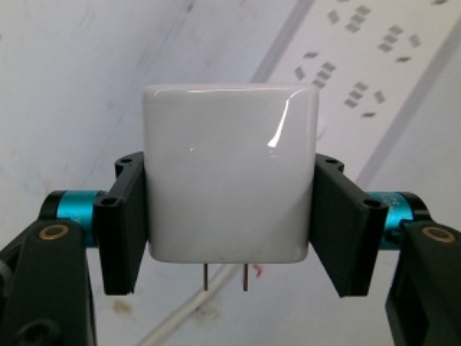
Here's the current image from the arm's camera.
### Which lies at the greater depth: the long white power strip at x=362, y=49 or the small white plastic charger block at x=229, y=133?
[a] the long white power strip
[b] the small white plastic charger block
a

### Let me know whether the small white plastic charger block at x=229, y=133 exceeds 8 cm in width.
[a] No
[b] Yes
a

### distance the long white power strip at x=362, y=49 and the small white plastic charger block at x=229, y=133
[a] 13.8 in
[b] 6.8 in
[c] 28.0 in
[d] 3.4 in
b

